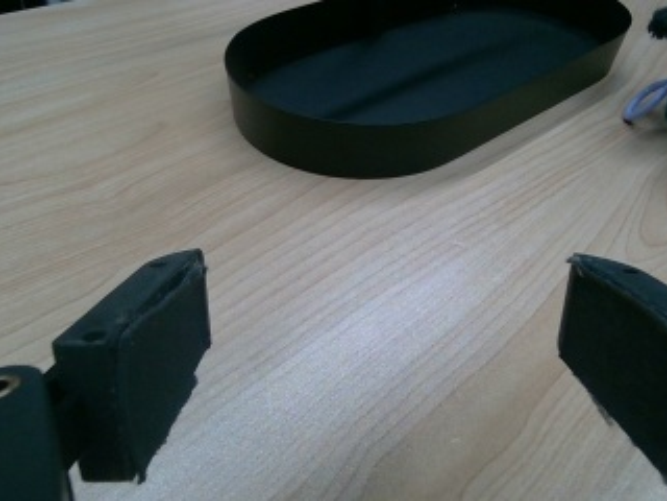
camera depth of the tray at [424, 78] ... 30 cm
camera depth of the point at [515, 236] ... 20 cm
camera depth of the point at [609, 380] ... 8 cm
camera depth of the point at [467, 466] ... 13 cm
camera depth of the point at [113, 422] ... 7 cm
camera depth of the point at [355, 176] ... 23 cm
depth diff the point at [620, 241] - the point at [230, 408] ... 5 cm
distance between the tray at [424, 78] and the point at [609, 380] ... 26 cm
